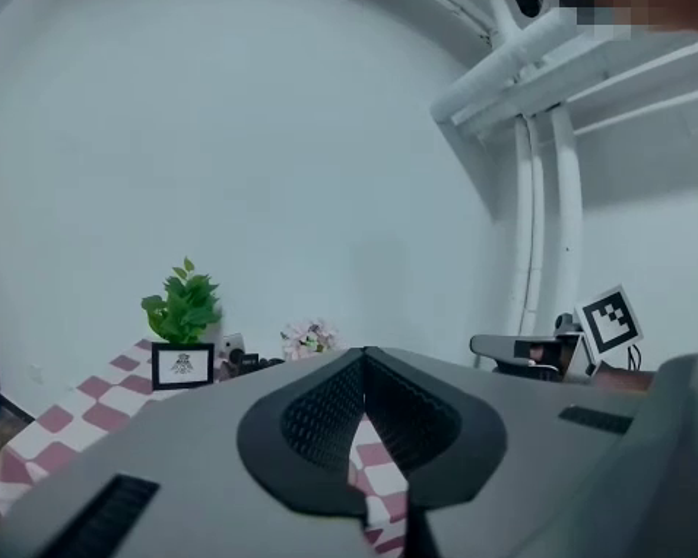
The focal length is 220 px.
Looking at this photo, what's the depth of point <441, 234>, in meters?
0.95

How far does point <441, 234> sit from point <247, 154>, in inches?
34

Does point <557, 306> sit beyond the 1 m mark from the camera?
No.

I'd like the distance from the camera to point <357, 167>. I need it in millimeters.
781

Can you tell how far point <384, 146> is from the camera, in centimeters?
81

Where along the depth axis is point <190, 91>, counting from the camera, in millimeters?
534

